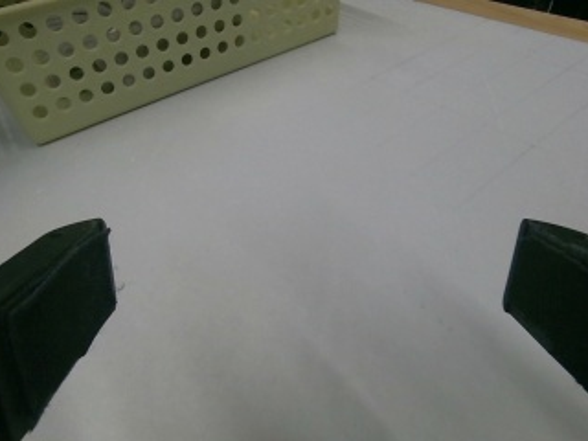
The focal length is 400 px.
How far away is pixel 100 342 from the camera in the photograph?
155 millimetres

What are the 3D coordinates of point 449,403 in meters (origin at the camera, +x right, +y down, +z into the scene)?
(0.051, 0.061, 0.135)

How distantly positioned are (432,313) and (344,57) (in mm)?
234

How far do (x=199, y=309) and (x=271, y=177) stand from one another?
0.288 ft

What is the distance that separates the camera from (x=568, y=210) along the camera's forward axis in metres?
0.194

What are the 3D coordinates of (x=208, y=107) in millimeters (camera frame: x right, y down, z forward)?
(-61, -80, 279)

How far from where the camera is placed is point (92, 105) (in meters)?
0.262

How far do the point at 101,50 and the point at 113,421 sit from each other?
21.7 centimetres

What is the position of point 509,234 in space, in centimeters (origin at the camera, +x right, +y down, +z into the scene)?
(9.8, 0.6, 18.5)

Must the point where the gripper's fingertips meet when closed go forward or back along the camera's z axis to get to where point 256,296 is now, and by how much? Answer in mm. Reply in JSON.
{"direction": "forward", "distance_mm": 55}

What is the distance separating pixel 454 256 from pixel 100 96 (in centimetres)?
23.9

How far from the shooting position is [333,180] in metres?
0.217

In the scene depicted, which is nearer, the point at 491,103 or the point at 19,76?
the point at 19,76

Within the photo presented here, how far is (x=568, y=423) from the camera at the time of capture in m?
0.130

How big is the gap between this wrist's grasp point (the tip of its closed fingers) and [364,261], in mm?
72

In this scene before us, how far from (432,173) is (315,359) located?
0.403 ft

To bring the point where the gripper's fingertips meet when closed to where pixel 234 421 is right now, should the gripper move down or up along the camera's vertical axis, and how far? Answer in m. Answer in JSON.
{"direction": "down", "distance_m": 0.061}

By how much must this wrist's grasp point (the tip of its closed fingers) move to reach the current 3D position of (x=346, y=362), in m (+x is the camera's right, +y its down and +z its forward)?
(0.016, 0.045, 0.033)

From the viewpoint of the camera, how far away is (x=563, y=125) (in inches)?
9.52

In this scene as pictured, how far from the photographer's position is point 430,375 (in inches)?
5.59

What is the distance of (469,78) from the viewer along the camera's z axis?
289mm

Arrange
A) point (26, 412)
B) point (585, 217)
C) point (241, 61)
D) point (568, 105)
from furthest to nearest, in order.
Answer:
point (241, 61), point (568, 105), point (585, 217), point (26, 412)

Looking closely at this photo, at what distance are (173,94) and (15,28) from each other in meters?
0.105

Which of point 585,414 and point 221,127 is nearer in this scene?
point 585,414

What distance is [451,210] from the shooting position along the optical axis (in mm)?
197

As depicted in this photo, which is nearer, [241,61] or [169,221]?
[169,221]

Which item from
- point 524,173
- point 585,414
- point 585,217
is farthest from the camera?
point 524,173
